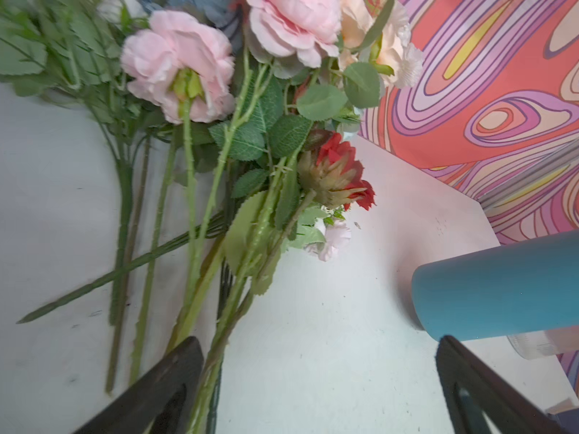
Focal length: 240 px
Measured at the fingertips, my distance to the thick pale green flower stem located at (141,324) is 16.0 cm.
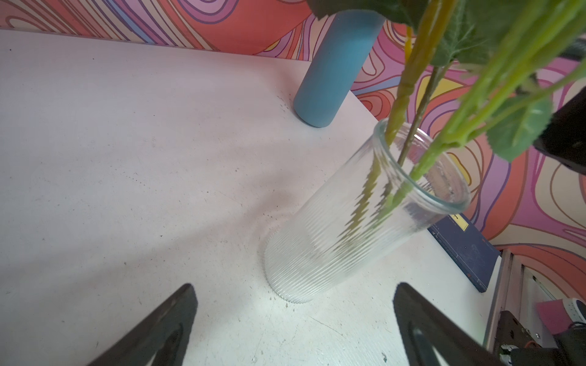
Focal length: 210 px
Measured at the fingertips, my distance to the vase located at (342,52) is 36.4 cm.
